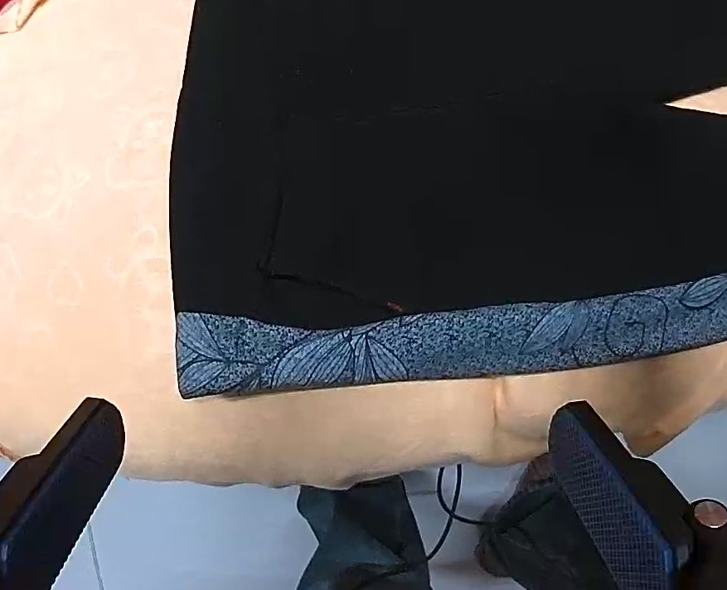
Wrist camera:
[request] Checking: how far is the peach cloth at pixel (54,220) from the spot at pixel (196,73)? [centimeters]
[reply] 15.2
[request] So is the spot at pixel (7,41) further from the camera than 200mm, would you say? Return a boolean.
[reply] True
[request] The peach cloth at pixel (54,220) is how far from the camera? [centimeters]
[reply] 32.5
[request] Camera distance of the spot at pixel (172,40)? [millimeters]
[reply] 347
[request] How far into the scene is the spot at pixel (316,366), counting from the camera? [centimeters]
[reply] 28.6
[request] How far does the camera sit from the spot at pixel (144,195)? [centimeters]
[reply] 32.5
